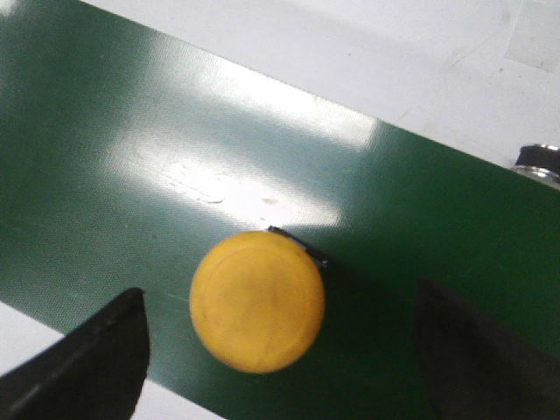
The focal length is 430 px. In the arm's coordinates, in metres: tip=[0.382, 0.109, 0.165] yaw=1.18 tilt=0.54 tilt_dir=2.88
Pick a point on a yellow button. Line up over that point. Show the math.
Yellow button: pixel (257, 295)
Going straight down, the gripper lands at: (288, 317)
Error right in the picture ~ -0.009 m
Error up in the picture ~ 0.006 m
Picture right, in the arm's axes = (cos(yaw), sin(yaw)) = (cos(1.18), sin(1.18)) = (0.381, 0.925)
Picture up, in the arm's axes = (-sin(yaw), cos(yaw)) = (-0.925, 0.381)
Move = error right * picture right + error up * picture up = -0.009 * (0.381, 0.925) + 0.006 * (-0.925, 0.381) = (-0.009, -0.006) m
New position = tip + move = (0.382, 0.109) + (-0.009, -0.006) = (0.373, 0.103) m
Distance to move = sqrt((-0.009)**2 + (-0.006)**2) = 0.011 m
Lined up before moving (within 0.02 m)? 0.011 < 0.02, so yes
